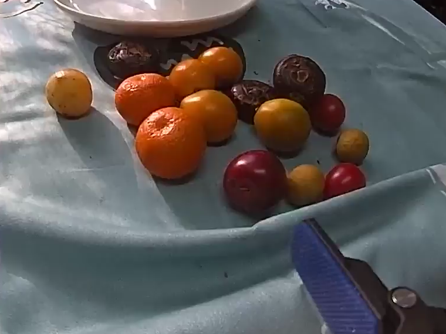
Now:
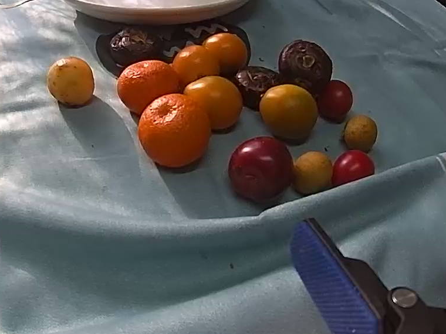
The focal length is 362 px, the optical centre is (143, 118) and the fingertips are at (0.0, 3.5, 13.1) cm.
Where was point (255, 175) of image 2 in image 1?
[249, 187]
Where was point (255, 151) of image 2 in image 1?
[249, 164]
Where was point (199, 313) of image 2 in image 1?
[195, 320]
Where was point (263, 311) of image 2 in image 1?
[256, 318]
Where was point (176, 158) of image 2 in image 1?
[172, 170]
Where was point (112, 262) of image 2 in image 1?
[110, 270]
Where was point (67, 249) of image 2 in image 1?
[66, 257]
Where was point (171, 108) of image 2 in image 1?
[167, 121]
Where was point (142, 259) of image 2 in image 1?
[139, 268]
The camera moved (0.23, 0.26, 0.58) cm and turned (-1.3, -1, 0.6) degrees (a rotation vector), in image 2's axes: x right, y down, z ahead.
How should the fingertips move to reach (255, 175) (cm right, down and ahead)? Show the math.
Same point in image 1: (249, 187)
Lens distortion: small
With the camera's turn undone = (249, 187) rotated by (1.3, 1, -0.6) degrees = (256, 178)
Shift in y = 178 - 175 = 3 px, too small to triangulate
Depth ~ 19.7 cm
Right of the camera ~ 6.4 cm
Down from the camera ~ 3.2 cm
From the fingertips = (right, down, depth) - fingertips = (6.4, 3.2, 19.7) - (0.0, 3.5, 13.1) = (6.4, -0.3, 6.6) cm
Would the fingertips close on that exact spot? no
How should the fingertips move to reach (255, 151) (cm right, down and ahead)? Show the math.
Same point in image 1: (249, 164)
Lens distortion: small
With the camera's turn undone = (249, 164) rotated by (1.3, 1, -0.6) degrees = (256, 155)
Shift in y = 155 - 151 = 4 px, too small to triangulate
Depth ~ 20.0 cm
Right of the camera ~ 6.4 cm
Down from the camera ~ 1.9 cm
From the fingertips = (right, down, depth) - fingertips = (6.4, 1.9, 20.0) - (0.0, 3.5, 13.1) = (6.4, -1.6, 6.9) cm
Would the fingertips close on that exact spot? no
